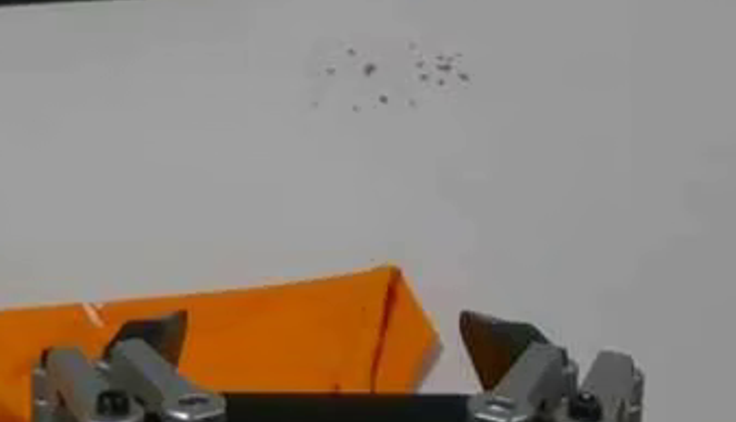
From the camera's viewpoint, is the spot at (70,149) closer in than the spot at (273,357)?
no
Work out whether the spot at (277,388) or the spot at (449,222) is the more distant one. Use a full sentence.
Of the two, the spot at (277,388) and the spot at (449,222), the farther is the spot at (449,222).
For this image, determine the depth of the spot at (599,294). Use a full sentence.
The distance between the lens and the spot at (599,294) is 36.7 cm.
Distance of the spot at (266,216) from the lens? Use a full sentence.
The distance from the camera to the spot at (266,216) is 41.8 cm.
Where along the depth axis is the spot at (116,164), counting from the camera? Use a full sentence.
The camera depth at the spot at (116,164) is 46.2 cm.
Distance, the spot at (273,357) to the spot at (449,222)? Use a full sentence.
The distance of the spot at (273,357) from the spot at (449,222) is about 12.8 cm.
